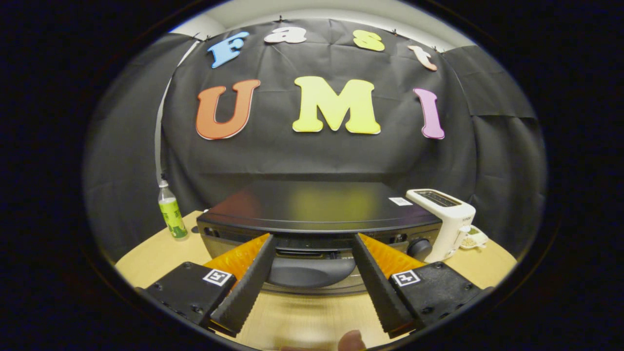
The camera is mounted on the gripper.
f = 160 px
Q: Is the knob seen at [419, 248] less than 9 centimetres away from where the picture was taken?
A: no
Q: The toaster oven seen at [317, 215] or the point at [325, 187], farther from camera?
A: The point at [325, 187] sits farther back.
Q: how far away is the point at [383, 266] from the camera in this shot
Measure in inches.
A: Maybe 3.3 inches.
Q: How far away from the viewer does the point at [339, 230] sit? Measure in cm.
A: Close to 15.3 centimetres.
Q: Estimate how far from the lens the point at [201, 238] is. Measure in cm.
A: Depth: 33.7 centimetres.
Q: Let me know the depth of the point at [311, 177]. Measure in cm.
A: About 56.0 centimetres from the camera.
